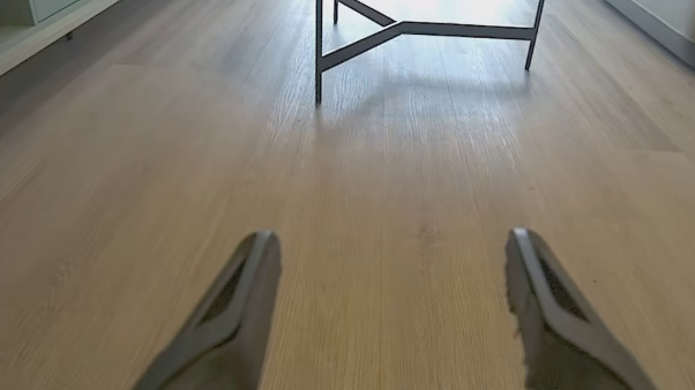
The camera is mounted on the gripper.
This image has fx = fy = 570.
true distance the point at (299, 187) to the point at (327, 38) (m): 0.9
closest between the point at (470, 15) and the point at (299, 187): point at (299, 187)
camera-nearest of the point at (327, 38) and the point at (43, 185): point at (43, 185)
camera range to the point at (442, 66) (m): 1.7
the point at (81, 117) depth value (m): 1.3
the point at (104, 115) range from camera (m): 1.3
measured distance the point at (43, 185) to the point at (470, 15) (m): 1.6
